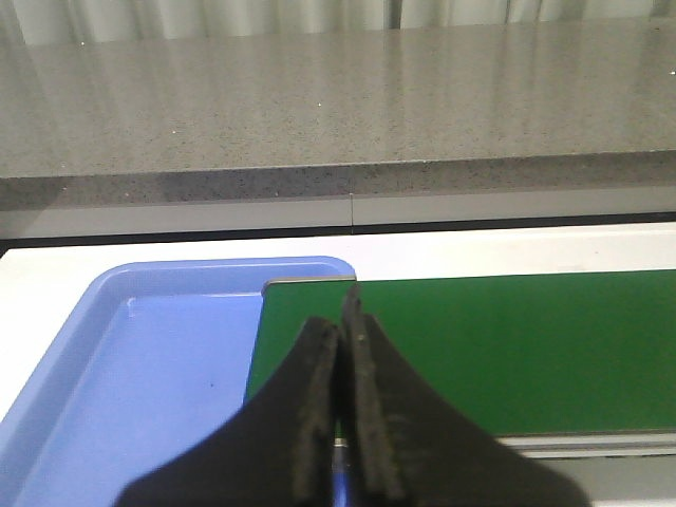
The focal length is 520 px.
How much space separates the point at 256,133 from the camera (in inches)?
25.06

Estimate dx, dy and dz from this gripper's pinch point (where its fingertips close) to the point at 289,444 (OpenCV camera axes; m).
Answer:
(-0.005, -0.008, -0.053)

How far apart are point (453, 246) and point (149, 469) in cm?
37.3

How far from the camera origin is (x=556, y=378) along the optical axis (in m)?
0.343

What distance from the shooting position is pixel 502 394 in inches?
13.18

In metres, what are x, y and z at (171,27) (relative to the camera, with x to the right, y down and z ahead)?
(-0.335, -0.409, 1.051)

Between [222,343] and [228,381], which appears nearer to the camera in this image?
[228,381]

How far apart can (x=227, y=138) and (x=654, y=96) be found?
0.558 m

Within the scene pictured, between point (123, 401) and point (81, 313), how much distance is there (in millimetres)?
94

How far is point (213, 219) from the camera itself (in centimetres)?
59.9

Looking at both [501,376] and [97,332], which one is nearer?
[501,376]

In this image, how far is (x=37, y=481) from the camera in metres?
0.369

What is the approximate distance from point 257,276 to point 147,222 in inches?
6.69

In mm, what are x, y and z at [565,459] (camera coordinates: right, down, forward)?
(140, 141, 325)

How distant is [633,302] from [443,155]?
0.798 feet

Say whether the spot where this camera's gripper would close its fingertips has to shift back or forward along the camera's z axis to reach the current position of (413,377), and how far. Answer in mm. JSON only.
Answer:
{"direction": "back", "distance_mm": 31}

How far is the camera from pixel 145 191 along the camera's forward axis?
0.574 meters

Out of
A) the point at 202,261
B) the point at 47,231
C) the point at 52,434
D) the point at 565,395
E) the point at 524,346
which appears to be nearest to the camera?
the point at 565,395

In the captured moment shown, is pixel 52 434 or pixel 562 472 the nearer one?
pixel 562 472

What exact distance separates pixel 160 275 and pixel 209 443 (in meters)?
0.480

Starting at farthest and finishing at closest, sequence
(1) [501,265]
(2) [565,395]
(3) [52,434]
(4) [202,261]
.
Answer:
(1) [501,265] > (4) [202,261] > (3) [52,434] > (2) [565,395]

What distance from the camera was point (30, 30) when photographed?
40.73 inches

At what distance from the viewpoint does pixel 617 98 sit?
27.21 inches

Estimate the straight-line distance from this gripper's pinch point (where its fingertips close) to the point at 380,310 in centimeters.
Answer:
29.0

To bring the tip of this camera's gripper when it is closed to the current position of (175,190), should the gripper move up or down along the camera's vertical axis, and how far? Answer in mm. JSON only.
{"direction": "up", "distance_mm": 79}

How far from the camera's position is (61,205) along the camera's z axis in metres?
0.582

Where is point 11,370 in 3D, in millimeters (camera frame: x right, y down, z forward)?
(-284, 119, 455)
